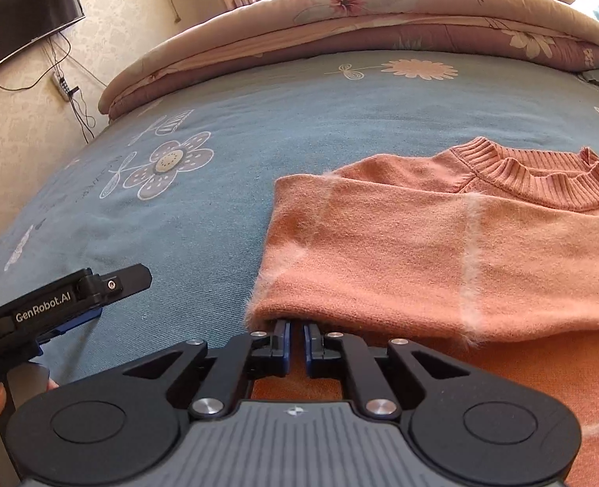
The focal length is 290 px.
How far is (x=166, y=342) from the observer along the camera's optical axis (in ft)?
0.620

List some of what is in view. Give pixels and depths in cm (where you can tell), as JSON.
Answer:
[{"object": "orange knit sweater", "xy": [404, 251], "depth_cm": 18.8}, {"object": "blue flowered bedsheet", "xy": [226, 203], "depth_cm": 28.6}, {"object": "wall-mounted TV", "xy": [25, 18]}]

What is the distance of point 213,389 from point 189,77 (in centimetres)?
96.2

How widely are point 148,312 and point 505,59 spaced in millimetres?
832

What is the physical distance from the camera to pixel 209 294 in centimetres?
21.1

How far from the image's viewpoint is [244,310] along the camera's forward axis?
0.639 feet

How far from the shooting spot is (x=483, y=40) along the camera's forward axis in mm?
470

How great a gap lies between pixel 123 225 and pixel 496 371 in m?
0.397

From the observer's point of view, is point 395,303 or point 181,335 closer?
point 395,303

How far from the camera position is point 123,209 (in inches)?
13.91

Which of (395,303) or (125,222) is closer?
(395,303)

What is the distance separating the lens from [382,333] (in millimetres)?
139

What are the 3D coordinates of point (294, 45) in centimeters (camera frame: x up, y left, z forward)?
(51.7, 1.0, 63.9)

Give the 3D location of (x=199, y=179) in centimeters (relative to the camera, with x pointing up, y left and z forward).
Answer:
(7.8, 12.1, 33.9)

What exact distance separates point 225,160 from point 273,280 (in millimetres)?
232

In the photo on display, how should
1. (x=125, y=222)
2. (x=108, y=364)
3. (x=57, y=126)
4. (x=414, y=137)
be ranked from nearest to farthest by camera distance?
(x=108, y=364)
(x=414, y=137)
(x=125, y=222)
(x=57, y=126)

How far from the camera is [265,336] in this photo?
0.098 metres

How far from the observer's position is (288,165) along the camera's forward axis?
0.989ft
